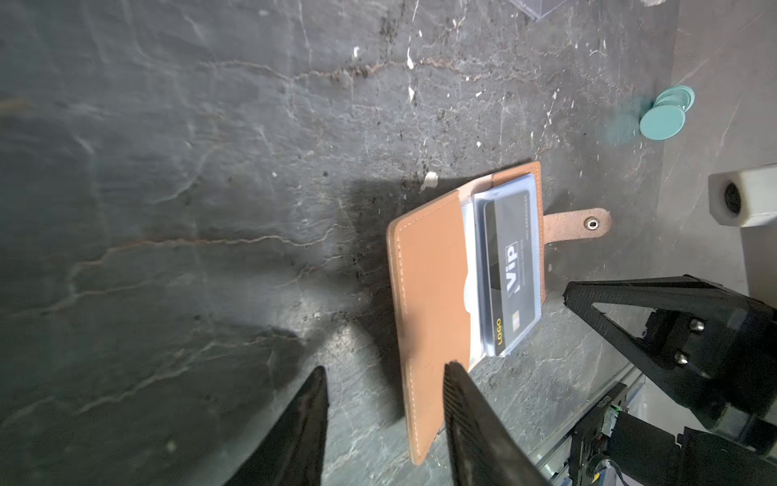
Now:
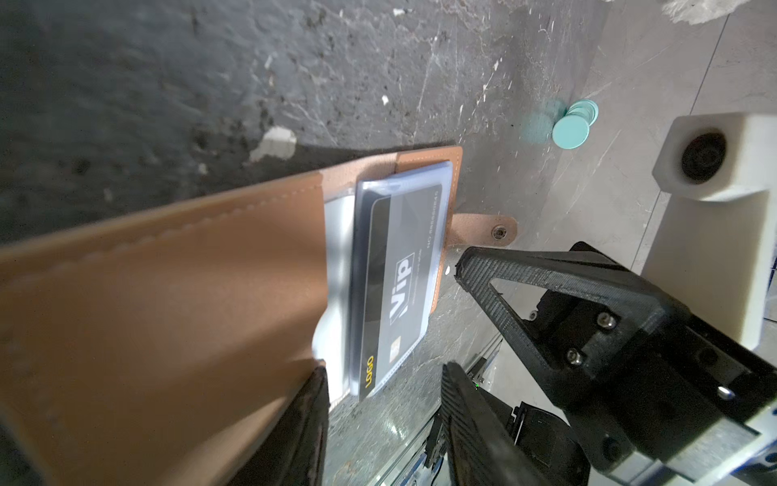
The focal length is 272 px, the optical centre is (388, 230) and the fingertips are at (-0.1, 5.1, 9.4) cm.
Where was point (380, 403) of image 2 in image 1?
[510, 385]
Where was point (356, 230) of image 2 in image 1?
[477, 223]
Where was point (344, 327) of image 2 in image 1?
[476, 294]
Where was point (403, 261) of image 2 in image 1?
[510, 246]
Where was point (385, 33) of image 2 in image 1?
[473, 108]
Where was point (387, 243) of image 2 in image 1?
[496, 232]
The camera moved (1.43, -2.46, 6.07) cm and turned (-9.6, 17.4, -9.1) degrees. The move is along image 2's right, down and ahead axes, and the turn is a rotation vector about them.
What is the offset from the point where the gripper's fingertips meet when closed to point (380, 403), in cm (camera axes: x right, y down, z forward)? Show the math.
Same point in image 1: (510, 385)
Lens distortion: small
Corrected for the turn = (510, 385) rotated by (9.6, -17.4, 9.1) degrees = (397, 330)
Disparity in y = 330 - 403 = -73 px
Pixels from centre = 330 - 230 = 100 px
Depth = (focal length * move down - pixels from centre * move ahead) / disparity = (272 * (-2.46) - 100 * 6.07) / (-73) = (-669.12 - 607) / (-73) = -1276.12 / (-73) = 17.5 cm
Right of the camera: about -0.5 cm
Down from the camera: about 10.4 cm
From the fingertips = (right, down, depth) - fingertips = (-0.5, 10.4, 17.5) - (-0.1, 5.1, 9.4) = (-0.4, 5.3, 8.1) cm
Is that point where the fingertips would close? no
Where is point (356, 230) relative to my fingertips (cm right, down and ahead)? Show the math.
Same point in image 1: (477, 223)
Lens distortion: small
Corrected for the turn = (477, 223) rotated by (9.6, -17.4, 9.1) degrees = (396, 185)
Disparity in y = 185 - 230 = -45 px
Pixels from centre = 185 - 230 = -45 px
Depth = (focal length * move down - pixels from centre * move ahead) / disparity = (272 * (-2.46) - (-45) * 6.07) / (-45) = (-669.12 - (-273.15)) / (-45) = -395.97 / (-45) = 8.8 cm
Right of the camera = (x - centre x) * depth / focal length = (356 - 388) * 8.8 / 272 = -1.0 cm
Down from the camera = (y - centre y) * depth / focal length = (230 - 230) * 8.8 / 272 = 0.0 cm
From the fingertips = (right, down, depth) - fingertips = (-1.0, 0.0, 8.8) - (-0.1, 5.1, 9.4) = (-0.9, -5.1, -0.6) cm
Is that point where the fingertips would close? no
